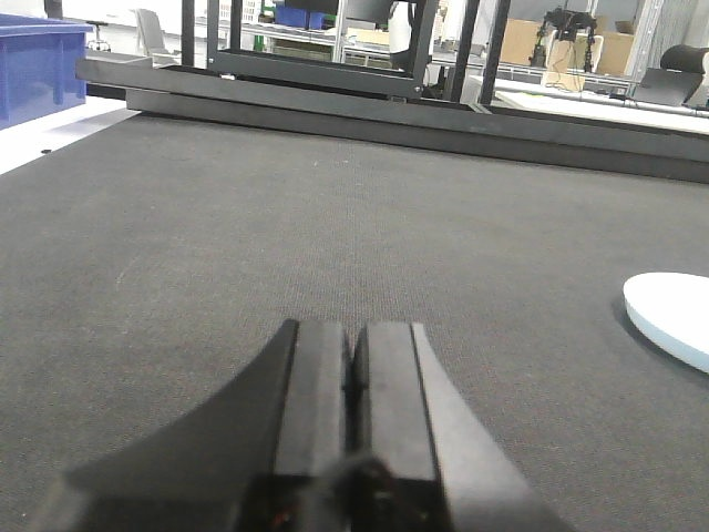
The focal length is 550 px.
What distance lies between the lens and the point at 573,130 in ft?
3.330

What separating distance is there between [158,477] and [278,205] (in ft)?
1.910

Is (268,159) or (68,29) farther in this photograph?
(68,29)

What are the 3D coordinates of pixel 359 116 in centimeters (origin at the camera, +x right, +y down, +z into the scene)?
(3.2, -22.9, 100.8)

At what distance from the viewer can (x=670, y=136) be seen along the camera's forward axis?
1.022 metres

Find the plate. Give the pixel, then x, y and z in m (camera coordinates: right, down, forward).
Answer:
(671, 315), at (0.285, 0.064, 0.478)

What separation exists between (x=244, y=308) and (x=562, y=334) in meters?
0.250

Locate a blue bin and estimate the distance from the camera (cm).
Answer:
[40,67], 97.2 cm

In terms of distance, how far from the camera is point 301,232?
57.3 cm

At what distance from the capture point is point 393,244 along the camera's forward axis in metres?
0.570

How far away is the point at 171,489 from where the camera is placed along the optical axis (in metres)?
0.062

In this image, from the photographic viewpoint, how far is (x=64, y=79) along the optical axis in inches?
41.97

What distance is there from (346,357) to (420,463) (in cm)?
2.9

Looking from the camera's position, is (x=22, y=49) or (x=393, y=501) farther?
(x=22, y=49)

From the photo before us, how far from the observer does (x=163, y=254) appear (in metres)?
0.485

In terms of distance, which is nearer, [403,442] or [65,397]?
[403,442]

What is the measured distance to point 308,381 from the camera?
0.091 m

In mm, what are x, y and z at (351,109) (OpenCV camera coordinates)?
(18, -243, 1006)

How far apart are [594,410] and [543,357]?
5.8cm
